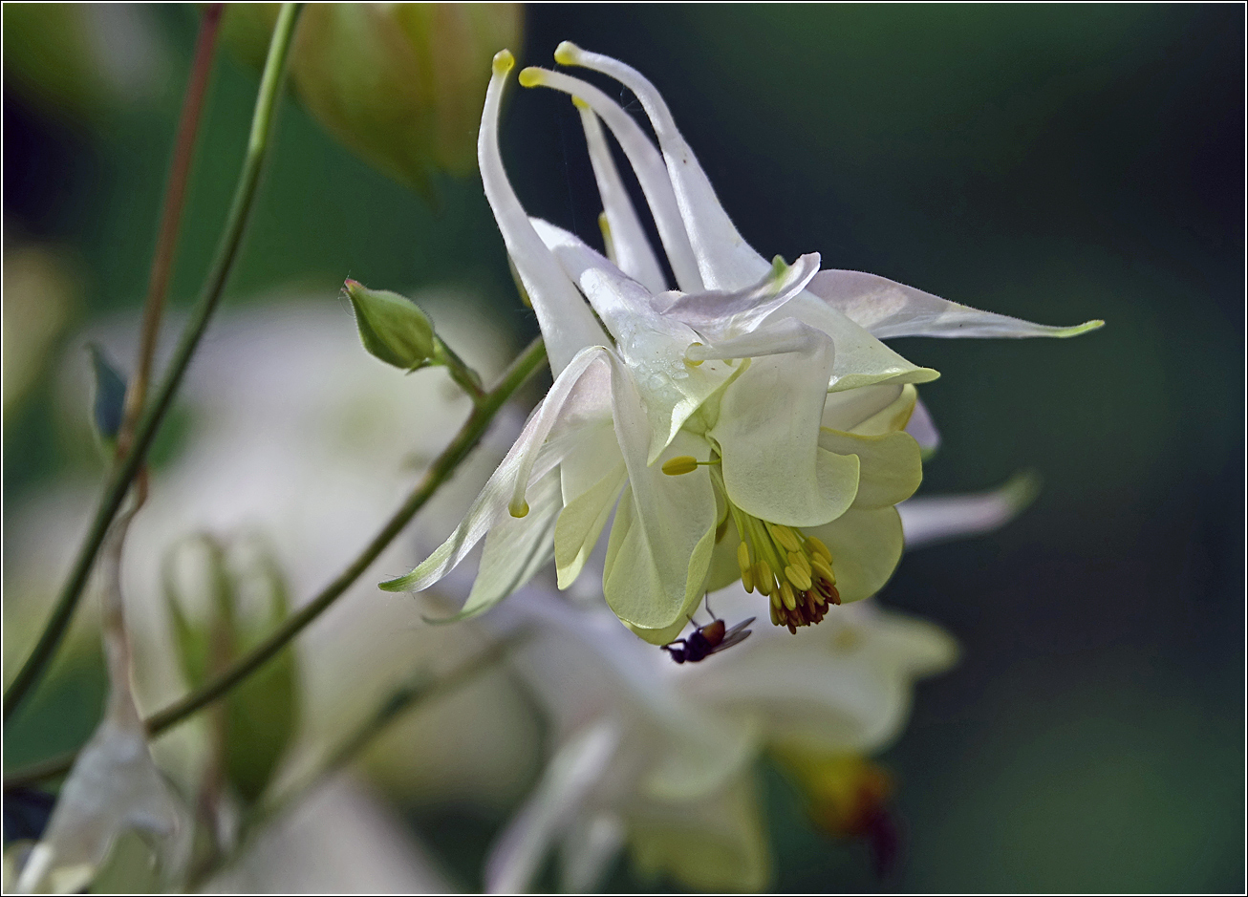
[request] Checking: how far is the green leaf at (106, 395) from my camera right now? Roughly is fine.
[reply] 146 millimetres
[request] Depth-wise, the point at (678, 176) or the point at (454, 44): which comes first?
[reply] the point at (678, 176)
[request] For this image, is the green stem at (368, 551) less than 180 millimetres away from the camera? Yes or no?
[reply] yes
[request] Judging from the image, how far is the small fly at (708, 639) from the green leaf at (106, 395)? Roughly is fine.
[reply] 54 millimetres
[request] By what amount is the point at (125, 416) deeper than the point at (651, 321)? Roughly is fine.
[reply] 24 millimetres
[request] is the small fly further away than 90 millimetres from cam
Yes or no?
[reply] yes
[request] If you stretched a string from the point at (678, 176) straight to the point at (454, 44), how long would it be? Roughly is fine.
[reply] 37 millimetres
